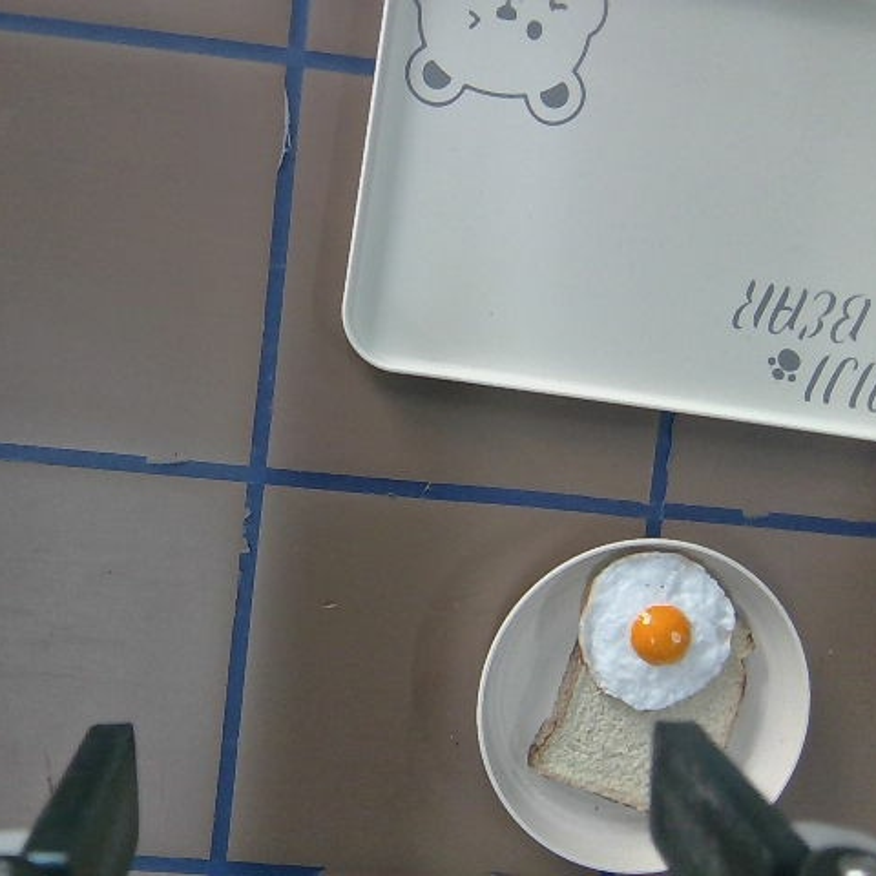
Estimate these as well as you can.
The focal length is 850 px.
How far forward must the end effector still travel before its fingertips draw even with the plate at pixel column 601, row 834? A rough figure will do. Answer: approx. 33 cm
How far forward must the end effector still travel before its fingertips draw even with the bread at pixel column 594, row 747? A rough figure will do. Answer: approx. 32 cm
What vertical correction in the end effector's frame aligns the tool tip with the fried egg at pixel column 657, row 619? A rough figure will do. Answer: 8 cm down
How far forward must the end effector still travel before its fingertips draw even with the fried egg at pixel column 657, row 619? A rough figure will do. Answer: approx. 31 cm
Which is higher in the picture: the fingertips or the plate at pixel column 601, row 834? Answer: the fingertips
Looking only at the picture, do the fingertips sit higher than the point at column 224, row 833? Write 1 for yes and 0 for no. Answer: 1
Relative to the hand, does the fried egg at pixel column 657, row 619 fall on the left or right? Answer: right
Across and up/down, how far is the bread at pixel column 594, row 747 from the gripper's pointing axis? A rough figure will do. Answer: 15 cm right, 16 cm down
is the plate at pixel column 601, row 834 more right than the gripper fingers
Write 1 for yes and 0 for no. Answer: 1
